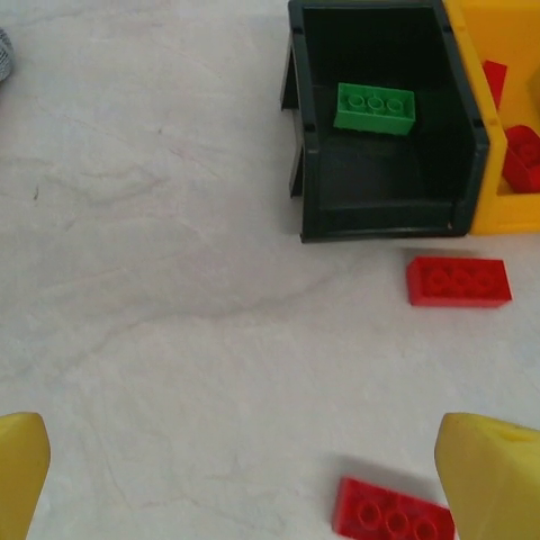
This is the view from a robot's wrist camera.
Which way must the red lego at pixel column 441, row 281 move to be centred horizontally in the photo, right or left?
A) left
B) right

A

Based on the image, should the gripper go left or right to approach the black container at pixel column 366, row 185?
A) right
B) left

A

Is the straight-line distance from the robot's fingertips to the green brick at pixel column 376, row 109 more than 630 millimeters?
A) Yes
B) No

B

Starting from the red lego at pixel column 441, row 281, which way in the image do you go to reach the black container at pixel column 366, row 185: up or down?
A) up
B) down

A

